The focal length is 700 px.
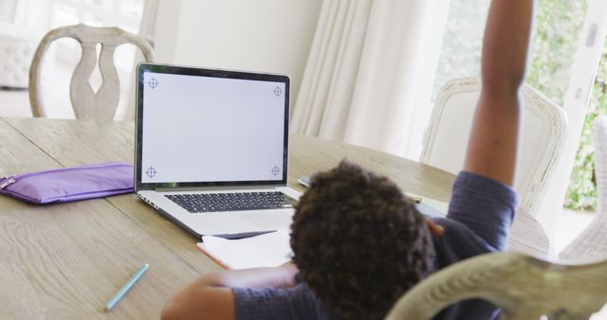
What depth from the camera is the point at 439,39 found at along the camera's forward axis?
3314 mm

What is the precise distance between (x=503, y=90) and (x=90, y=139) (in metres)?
1.20

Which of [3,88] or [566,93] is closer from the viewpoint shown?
[566,93]

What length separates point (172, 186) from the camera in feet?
4.25

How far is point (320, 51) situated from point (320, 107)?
29 centimetres

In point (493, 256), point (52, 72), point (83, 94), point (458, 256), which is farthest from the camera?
point (52, 72)

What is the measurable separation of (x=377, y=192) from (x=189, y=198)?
745 mm

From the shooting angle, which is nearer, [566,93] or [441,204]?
[441,204]

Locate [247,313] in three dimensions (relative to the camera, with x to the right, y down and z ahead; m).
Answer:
(-0.05, 0.15, 0.67)

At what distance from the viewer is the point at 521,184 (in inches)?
73.4

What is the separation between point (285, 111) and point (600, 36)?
6.99 ft

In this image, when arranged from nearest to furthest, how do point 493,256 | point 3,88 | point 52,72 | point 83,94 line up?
point 493,256 < point 83,94 < point 3,88 < point 52,72

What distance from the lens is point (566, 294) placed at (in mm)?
487

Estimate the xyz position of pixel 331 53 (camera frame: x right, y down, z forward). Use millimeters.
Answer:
(142, -542, 3580)

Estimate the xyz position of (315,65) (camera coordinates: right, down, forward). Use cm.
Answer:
(6, -49, 367)

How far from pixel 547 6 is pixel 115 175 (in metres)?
2.52

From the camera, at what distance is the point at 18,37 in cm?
560

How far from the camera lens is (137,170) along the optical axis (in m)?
1.25

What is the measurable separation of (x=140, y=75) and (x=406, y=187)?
0.66 meters

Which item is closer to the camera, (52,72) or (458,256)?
(458,256)

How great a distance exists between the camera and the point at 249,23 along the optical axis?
3.58m

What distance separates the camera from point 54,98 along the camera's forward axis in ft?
18.2

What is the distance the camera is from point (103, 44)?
204 centimetres
